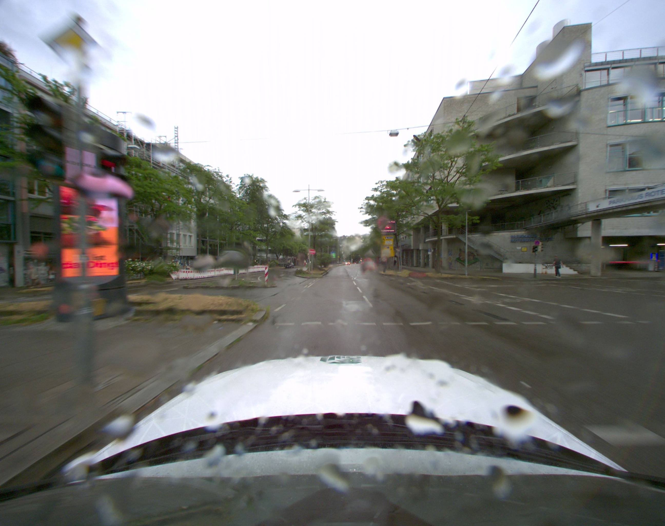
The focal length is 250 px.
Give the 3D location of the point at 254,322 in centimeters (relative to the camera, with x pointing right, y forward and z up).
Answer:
(-212, 639, -153)

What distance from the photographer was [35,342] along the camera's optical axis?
16.0 feet

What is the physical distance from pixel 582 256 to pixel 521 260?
18.2 ft

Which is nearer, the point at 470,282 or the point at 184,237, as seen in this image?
the point at 470,282

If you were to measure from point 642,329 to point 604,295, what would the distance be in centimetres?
698

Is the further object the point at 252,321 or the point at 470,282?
the point at 470,282

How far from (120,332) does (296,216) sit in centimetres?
3520

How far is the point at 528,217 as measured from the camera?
3201 centimetres

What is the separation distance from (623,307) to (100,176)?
13129 mm

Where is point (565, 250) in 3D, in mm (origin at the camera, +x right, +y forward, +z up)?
(23813, 26013, 1105)

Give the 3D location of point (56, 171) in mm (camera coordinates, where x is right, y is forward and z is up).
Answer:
(-3113, 2761, 987)

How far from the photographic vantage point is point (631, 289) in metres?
12.6

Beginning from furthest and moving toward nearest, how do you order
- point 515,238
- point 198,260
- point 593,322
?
point 198,260
point 515,238
point 593,322

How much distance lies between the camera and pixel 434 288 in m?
14.9

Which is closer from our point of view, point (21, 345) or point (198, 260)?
point (21, 345)

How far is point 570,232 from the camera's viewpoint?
25463mm

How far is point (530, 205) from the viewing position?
104 ft

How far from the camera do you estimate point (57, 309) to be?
6334mm

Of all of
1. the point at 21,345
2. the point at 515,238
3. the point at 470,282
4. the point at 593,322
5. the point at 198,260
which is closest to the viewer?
the point at 21,345

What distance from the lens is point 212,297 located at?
9.84m

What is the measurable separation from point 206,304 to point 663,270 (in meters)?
37.6

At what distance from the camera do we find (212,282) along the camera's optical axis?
64.1ft

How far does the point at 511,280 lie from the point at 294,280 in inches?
720
